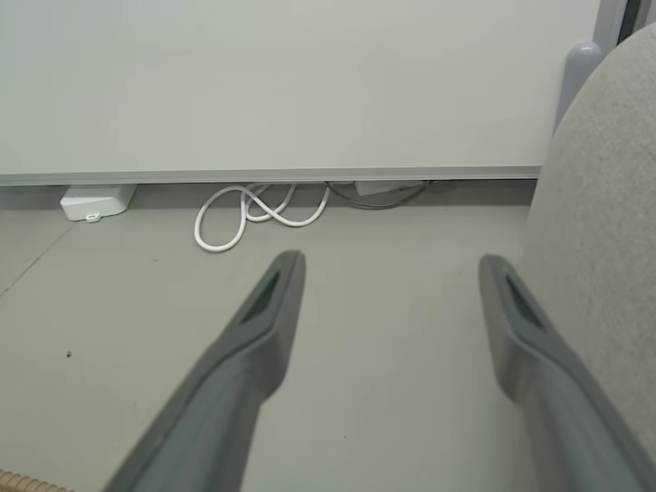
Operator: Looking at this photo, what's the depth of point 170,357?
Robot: roughly 52.5 centimetres
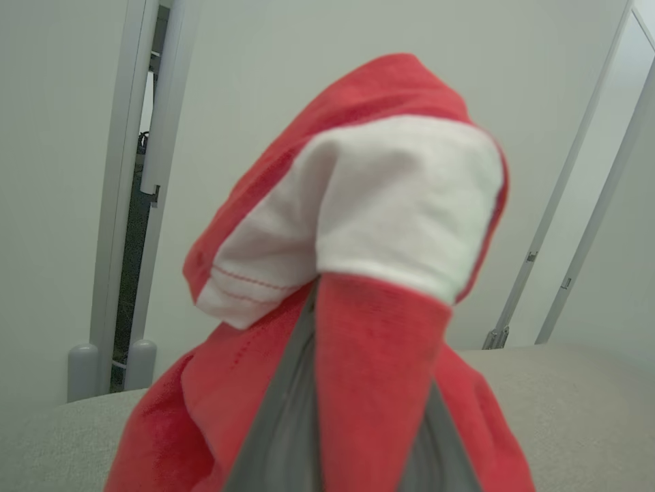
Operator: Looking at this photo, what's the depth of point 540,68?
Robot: roughly 73.6 centimetres
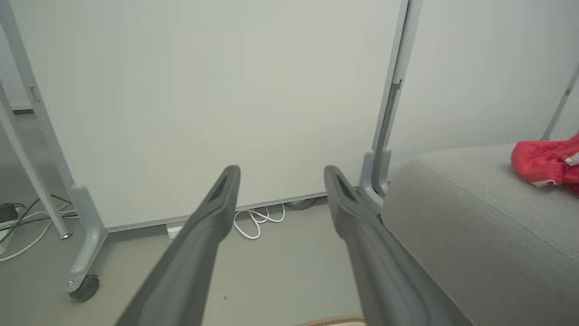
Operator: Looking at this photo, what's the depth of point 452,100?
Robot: roughly 86.9 centimetres
